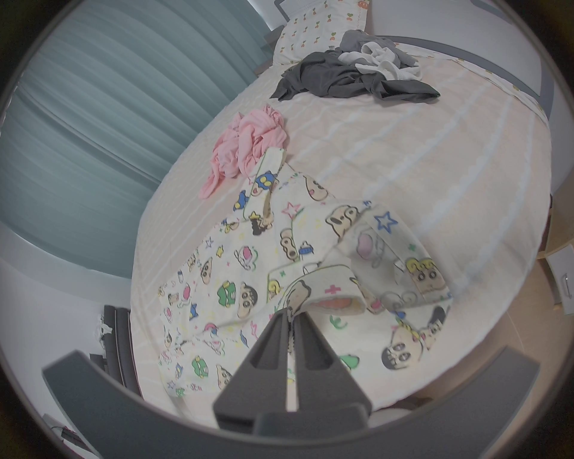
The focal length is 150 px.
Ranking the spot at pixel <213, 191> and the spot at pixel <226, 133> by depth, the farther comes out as the spot at pixel <213, 191>.
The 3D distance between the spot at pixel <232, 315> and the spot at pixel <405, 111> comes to 47 cm.
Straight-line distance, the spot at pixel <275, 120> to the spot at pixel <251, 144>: 10 cm.
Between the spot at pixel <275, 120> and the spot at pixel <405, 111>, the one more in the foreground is the spot at pixel <405, 111>.
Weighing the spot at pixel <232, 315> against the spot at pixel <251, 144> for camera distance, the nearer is the spot at pixel <232, 315>.
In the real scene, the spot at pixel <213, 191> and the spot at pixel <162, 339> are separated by 48 cm, point to point.
